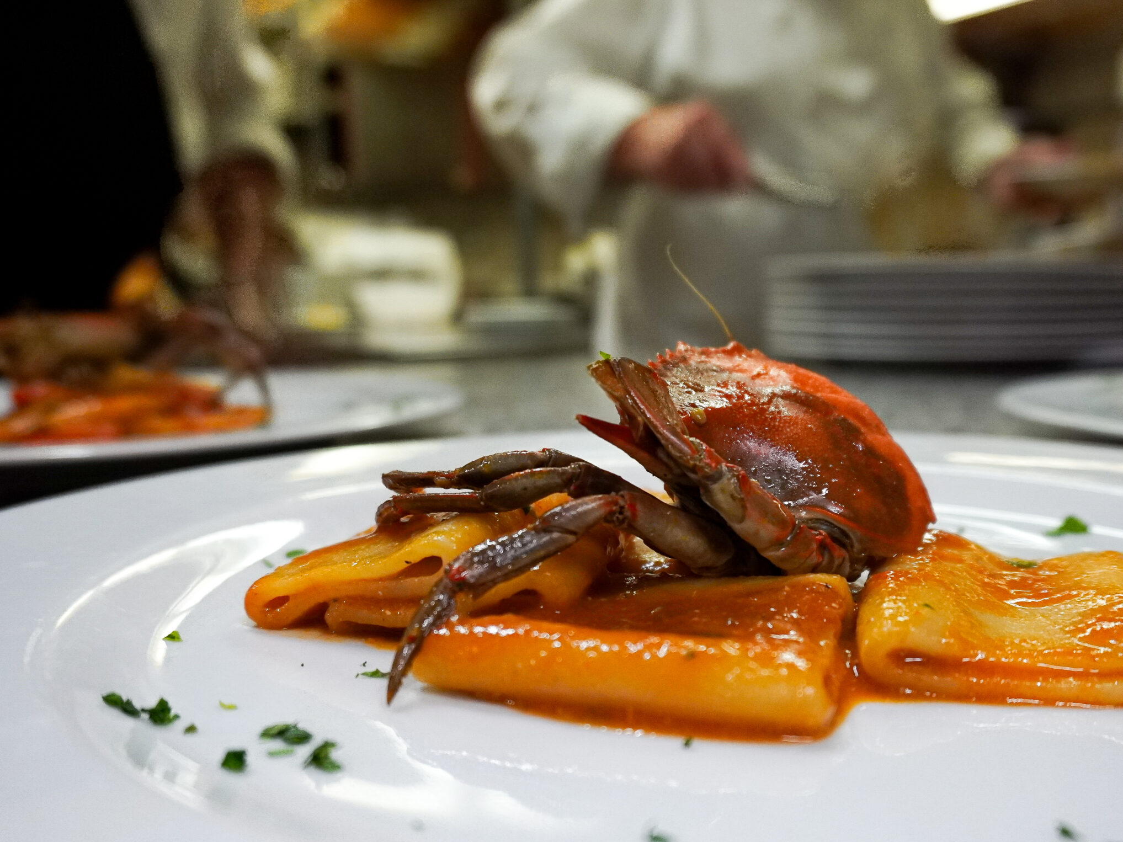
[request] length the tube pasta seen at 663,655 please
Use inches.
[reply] 2.2 in
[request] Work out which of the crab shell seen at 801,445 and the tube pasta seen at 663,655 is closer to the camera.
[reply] The tube pasta
